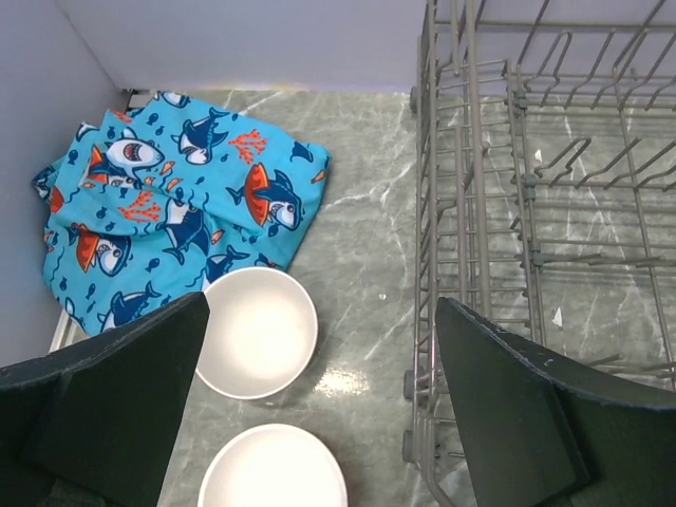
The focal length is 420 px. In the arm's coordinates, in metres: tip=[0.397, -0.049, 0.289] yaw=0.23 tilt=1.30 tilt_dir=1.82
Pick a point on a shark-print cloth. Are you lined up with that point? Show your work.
Shark-print cloth: at (186, 190)
Spot straight below the gripper: (341, 390)
Error right in the image ≈ -0.161 m
Error up in the image ≈ 0.189 m
Image right, in the arm's axes = (cos(yaw), sin(yaw)) = (cos(0.23), sin(0.23)) = (0.974, 0.228)
Image up, in the arm's axes = (-sin(yaw), cos(yaw)) = (-0.228, 0.974)
Move = error right × image right + error up × image up = -0.161 × (0.974, 0.228) + 0.189 × (-0.228, 0.974) = (-0.200, 0.147) m
Target = tip + move = (0.397, -0.049) + (-0.200, 0.147) = (0.197, 0.098) m
Distance to move = √((-0.200)² + 0.147²) = 0.248 m
Lined up (within 0.02 m)? 0.248 ≥ 0.02, so no
